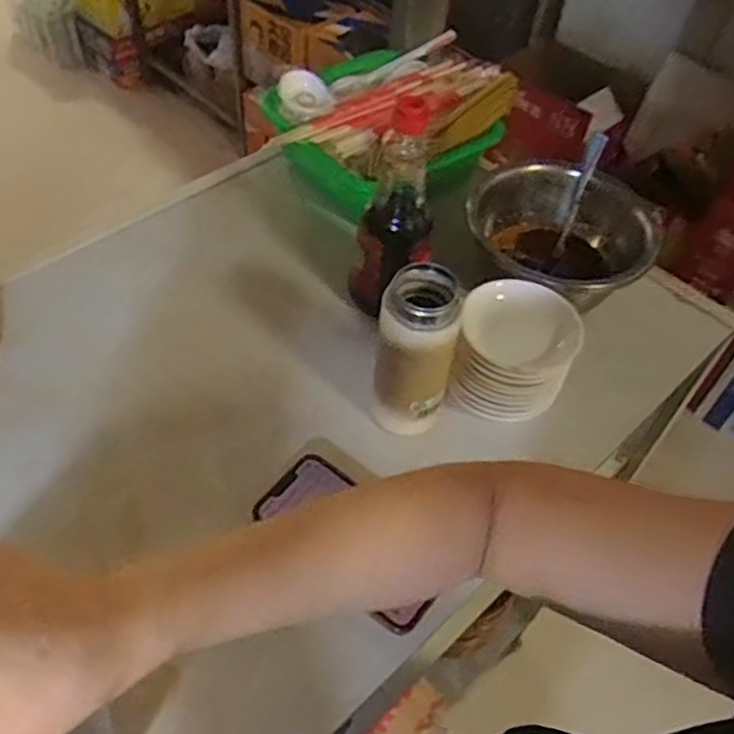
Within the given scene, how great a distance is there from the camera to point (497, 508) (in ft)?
1.202

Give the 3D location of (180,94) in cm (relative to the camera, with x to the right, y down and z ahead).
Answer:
(-56.7, -83.0, 223.0)

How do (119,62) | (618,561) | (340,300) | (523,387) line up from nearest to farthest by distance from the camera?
1. (618,561)
2. (523,387)
3. (340,300)
4. (119,62)

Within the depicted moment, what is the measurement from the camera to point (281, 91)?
759 millimetres

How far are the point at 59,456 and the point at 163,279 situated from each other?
196 millimetres

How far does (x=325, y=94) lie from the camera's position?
2.484ft

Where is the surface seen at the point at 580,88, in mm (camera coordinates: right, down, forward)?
(484, -631, 1657)

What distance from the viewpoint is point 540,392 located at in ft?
1.897

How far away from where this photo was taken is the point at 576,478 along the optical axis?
0.387 meters

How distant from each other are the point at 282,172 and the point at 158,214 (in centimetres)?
13.6

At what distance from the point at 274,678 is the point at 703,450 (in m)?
1.462

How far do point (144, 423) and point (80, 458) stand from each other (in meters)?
0.056

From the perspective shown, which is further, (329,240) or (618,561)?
(329,240)

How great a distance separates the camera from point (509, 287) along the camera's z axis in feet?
1.970

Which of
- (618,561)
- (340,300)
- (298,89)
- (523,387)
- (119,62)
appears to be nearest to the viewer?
(618,561)

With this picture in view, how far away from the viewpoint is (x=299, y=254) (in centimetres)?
72.5

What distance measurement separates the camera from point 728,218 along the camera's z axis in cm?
137.8

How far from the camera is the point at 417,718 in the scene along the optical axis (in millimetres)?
1166

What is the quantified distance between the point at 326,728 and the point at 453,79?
0.643 m

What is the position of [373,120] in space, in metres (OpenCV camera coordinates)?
(0.007, -0.250, 0.739)

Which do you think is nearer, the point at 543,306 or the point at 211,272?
the point at 543,306

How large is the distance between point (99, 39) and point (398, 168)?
2029mm

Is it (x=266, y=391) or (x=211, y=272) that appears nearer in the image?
(x=266, y=391)
